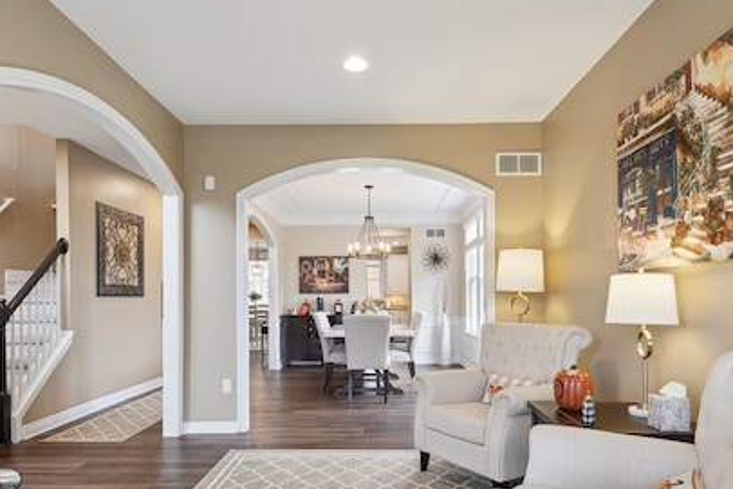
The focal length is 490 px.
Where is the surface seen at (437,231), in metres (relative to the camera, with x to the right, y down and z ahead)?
(1.28, -0.19, 8.83)

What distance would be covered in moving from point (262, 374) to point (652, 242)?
608 centimetres

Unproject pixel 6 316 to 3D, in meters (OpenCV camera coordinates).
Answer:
(-3.03, 0.62, 4.16)

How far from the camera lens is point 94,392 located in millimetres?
5103

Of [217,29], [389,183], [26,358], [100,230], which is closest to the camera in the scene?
[217,29]

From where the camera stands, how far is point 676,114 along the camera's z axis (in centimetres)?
236

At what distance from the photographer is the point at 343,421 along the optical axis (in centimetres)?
462

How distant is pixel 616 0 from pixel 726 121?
1.08 meters

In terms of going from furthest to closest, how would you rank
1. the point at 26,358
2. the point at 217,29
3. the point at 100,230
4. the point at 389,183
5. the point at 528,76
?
the point at 389,183 > the point at 100,230 > the point at 26,358 > the point at 528,76 > the point at 217,29

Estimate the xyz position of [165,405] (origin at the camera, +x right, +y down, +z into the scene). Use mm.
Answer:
(-1733, 1399, 4178)

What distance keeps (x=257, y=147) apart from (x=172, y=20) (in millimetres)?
1690

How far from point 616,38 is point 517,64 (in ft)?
2.00

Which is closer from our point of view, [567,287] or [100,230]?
[567,287]

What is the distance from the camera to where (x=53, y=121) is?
4425mm

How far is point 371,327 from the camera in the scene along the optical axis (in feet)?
17.8

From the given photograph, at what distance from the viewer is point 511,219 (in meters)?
4.42

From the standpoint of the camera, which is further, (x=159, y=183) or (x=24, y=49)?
(x=159, y=183)

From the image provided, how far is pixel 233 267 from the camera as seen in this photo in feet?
14.7

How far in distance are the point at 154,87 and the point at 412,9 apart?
2.13 meters

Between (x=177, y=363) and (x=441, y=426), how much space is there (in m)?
2.41

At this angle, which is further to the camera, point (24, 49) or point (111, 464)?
point (111, 464)

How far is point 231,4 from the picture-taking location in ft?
9.09

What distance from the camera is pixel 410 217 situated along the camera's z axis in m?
8.74
